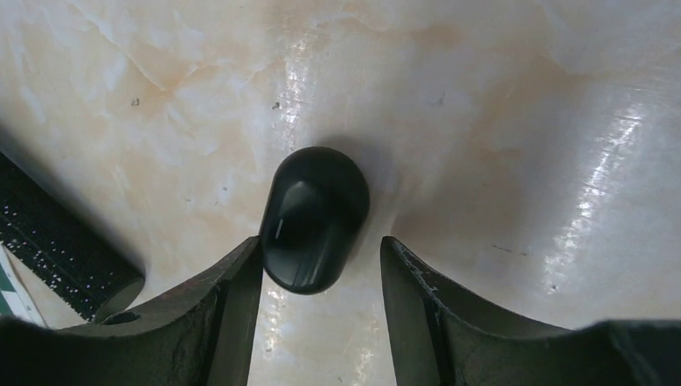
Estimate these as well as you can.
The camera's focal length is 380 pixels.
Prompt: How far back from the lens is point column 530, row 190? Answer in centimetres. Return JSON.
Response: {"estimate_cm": 12.5}

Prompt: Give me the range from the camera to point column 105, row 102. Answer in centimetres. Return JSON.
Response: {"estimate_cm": 20.0}

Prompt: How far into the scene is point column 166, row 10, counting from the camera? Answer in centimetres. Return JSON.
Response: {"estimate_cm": 16.0}

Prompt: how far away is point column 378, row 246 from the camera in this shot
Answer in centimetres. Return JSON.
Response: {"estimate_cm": 15.9}

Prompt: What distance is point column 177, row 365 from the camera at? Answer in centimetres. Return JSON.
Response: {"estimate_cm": 6.1}

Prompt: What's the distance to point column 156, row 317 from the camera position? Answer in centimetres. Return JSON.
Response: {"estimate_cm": 7.0}

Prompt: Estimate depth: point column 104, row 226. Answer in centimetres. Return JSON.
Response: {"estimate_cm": 24.7}

